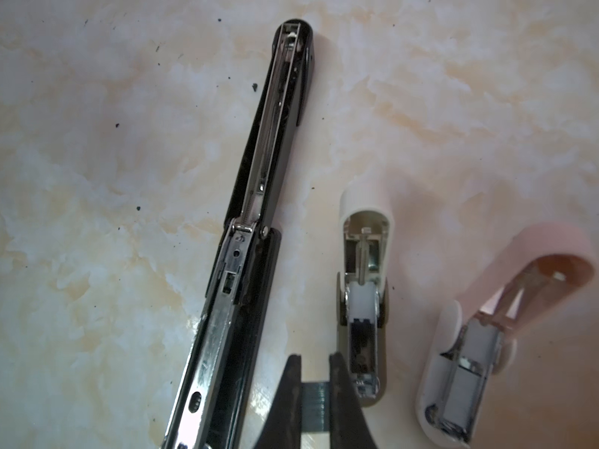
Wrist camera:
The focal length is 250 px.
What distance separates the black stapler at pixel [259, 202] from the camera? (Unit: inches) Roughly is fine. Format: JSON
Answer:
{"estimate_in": 6}
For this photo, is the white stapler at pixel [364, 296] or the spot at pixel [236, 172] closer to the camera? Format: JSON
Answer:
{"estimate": "white stapler at pixel [364, 296]"}
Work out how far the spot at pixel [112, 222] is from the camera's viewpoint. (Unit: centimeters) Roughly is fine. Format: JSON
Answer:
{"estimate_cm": 20}
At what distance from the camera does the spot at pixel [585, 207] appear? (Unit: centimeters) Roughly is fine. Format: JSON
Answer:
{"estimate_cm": 14}
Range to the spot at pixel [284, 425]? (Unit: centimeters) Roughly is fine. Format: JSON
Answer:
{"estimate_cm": 6}
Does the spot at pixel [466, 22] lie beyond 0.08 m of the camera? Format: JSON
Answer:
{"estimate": true}
